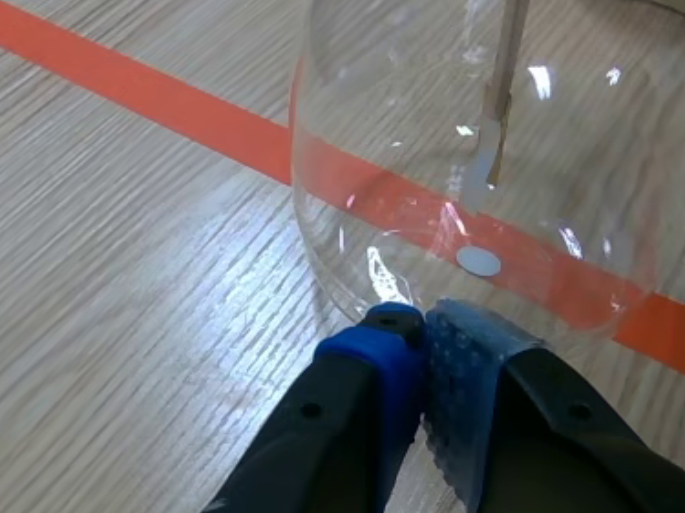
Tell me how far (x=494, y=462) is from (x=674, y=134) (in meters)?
0.150

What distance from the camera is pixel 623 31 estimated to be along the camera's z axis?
0.844ft

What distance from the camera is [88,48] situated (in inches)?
10.22

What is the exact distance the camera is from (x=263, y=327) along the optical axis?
185 mm

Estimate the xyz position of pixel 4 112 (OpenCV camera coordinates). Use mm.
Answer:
(-110, -47, 241)

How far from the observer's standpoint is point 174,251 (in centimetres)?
20.2

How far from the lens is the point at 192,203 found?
21.3 centimetres

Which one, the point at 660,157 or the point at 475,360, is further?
the point at 660,157

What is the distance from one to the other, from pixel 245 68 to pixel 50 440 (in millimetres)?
138

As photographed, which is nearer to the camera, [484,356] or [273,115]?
[484,356]

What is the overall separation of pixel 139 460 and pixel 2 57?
167 mm

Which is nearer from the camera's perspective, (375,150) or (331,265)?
(331,265)

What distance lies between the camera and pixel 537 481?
106 mm

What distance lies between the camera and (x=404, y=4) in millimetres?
265

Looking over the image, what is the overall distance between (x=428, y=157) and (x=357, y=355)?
0.134 m

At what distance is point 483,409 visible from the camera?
12.1 centimetres

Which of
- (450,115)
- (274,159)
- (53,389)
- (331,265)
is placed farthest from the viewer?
(450,115)

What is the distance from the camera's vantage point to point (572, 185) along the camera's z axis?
0.213 m

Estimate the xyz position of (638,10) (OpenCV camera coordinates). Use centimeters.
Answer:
(10.9, -9.1, 26.5)

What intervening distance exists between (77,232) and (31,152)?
0.039 metres

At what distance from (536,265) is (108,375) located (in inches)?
4.81

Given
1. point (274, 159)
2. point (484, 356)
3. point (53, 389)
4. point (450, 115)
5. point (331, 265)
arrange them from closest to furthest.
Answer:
point (484, 356) → point (53, 389) → point (331, 265) → point (274, 159) → point (450, 115)

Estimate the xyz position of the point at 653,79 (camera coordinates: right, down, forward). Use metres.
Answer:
(0.104, -0.060, 0.242)
